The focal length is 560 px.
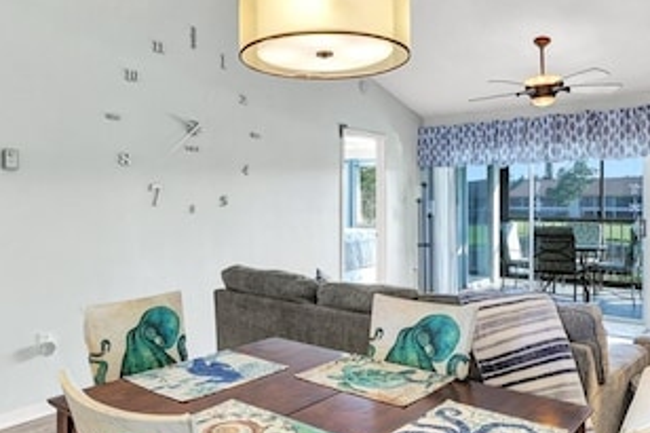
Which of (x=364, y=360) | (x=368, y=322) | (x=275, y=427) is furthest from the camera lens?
(x=368, y=322)

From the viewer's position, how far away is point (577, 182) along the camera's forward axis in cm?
654

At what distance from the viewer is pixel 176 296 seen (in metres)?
2.21

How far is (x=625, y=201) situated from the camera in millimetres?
6184

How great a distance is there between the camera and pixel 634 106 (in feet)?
18.7

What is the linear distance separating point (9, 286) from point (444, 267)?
545 cm

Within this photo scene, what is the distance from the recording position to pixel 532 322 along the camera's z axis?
7.27ft

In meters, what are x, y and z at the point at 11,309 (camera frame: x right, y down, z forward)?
(-1.85, 0.55, 3.35)

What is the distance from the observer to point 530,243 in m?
6.84

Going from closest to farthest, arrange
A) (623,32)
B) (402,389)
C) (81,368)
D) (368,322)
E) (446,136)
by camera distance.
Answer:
(402,389), (368,322), (81,368), (623,32), (446,136)

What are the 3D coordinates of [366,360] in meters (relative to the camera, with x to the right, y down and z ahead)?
(0.15, 0.52, 2.03)

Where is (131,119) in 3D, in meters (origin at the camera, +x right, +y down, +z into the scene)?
(-1.36, -0.69, 3.96)

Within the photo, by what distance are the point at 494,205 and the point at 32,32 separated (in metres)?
5.61

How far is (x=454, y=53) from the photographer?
525cm

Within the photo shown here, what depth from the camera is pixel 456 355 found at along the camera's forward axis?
186 cm

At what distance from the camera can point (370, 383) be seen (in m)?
1.79

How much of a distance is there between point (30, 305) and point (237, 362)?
2.06 meters

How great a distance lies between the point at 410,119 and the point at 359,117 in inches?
46.6

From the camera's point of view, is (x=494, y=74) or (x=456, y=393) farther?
(x=494, y=74)

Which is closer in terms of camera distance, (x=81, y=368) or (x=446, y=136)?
(x=81, y=368)

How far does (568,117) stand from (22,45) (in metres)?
5.28

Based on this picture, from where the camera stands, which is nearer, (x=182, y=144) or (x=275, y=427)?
(x=275, y=427)

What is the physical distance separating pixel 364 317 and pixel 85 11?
2738 millimetres
